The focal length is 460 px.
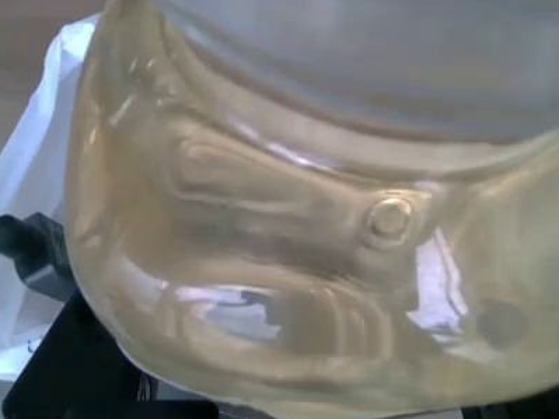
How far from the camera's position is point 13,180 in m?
0.45

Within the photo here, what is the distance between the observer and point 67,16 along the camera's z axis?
698 mm

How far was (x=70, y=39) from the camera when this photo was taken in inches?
17.78

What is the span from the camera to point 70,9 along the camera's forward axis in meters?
0.70

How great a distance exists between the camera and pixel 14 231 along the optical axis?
358mm

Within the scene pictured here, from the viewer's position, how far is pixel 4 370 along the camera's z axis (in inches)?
15.34

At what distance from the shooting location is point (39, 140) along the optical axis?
1.531ft
